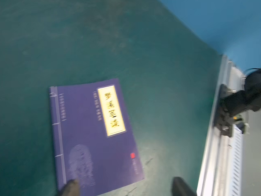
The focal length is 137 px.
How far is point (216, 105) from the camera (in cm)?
42.1
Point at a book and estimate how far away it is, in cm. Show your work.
Pixel: (90, 139)
Opposite edges: (53, 145), (133, 135)
Size in pixels = sqrt((133 - 53)^2 + (145 - 135)^2) = 81 px
Real size: about 13.6 cm
Depth = focal length * real size / size in pixels = 137 * 13.6 / 81 = 23.0 cm
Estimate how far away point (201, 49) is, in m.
0.516
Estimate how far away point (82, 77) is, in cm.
27.4
